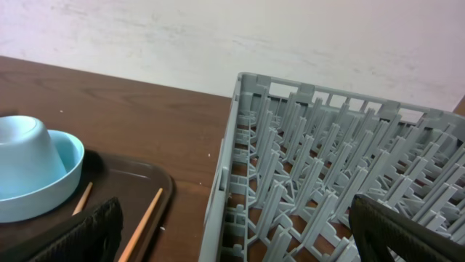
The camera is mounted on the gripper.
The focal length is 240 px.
Query: State the lateral offset of the chopstick seen at column 133, row 241 with respect to the gripper tips. I need it in inches. Leave out the unit. Count right as positive.
Result: -4.0
Query: how far away is the cup from the camera in this shot
I need it in inches. Leave out the unit.
Result: 9.2
Query: Based on the hand-eye camera, up or down to aim at the chopstick seen at column 133, row 241?
Result: down
Query: Left or right of the claw is the cup?
Result: left
Query: Tell me how much farther the gripper must advance to line up with the chopstick seen at column 133, row 241. I need it in inches. Leave out the unit.
Result: 3.9
